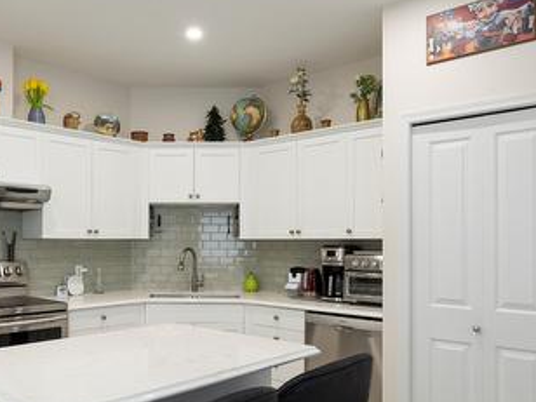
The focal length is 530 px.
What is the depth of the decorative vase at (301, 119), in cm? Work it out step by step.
Opposite edges: (300, 103), (300, 132)
Actual size ≈ 23.9 cm
Size in pixels = 132 − 103 = 29 px
Depth = focal length × actual size ÷ size in pixels = 530 × 23.9 ÷ 29 = 436.8 cm
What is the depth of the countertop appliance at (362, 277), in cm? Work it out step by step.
Opposite edges: (362, 250), (362, 304)
Actual size ≈ 37.4 cm
Size in pixels = 304 − 250 = 54 px
Depth = focal length × actual size ÷ size in pixels = 530 × 37.4 ÷ 54 = 367.1 cm
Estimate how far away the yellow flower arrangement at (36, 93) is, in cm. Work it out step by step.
Opposite edges: (35, 76), (35, 108)
Actual size ≈ 24.8 cm
Size in pixels = 108 − 76 = 32 px
Depth = focal length × actual size ÷ size in pixels = 530 × 24.8 ÷ 32 = 410.8 cm
